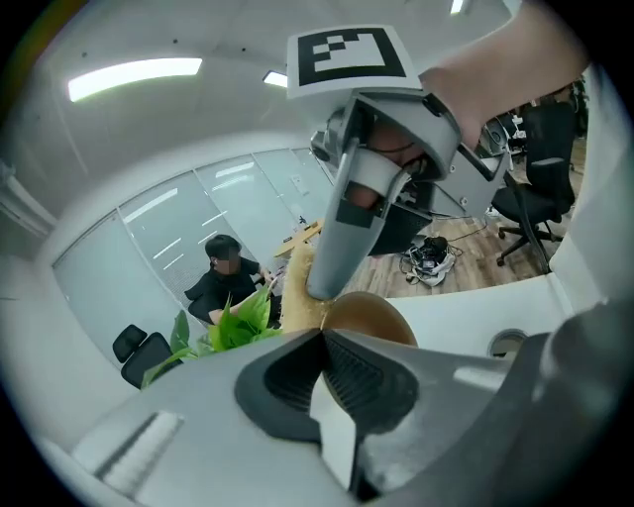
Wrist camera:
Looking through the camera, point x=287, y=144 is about 9.3 ft away.
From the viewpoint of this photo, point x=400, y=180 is 0.3 ft away.
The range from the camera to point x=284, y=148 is 9.1 ft.
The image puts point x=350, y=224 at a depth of 0.3 ft.
